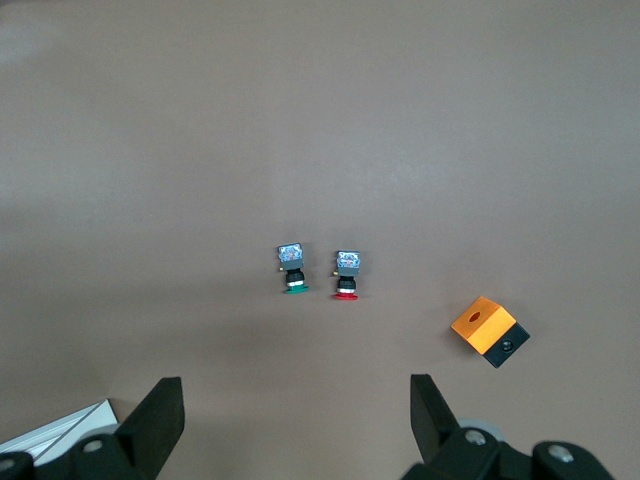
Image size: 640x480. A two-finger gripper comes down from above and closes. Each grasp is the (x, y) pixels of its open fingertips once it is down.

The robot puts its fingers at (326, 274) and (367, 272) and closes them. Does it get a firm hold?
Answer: Yes

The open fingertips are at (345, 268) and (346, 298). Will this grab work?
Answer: No

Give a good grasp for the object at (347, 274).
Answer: [[330, 274], [363, 274]]

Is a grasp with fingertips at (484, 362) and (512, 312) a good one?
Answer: Yes

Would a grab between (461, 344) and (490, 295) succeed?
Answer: Yes

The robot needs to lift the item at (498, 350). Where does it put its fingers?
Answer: [[473, 353], [508, 310]]

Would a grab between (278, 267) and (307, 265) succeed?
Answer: Yes

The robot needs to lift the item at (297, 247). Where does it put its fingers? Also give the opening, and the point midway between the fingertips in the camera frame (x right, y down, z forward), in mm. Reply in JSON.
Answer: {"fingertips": [[278, 269], [309, 265]], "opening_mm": 52, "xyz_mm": [-46, 42, 630]}

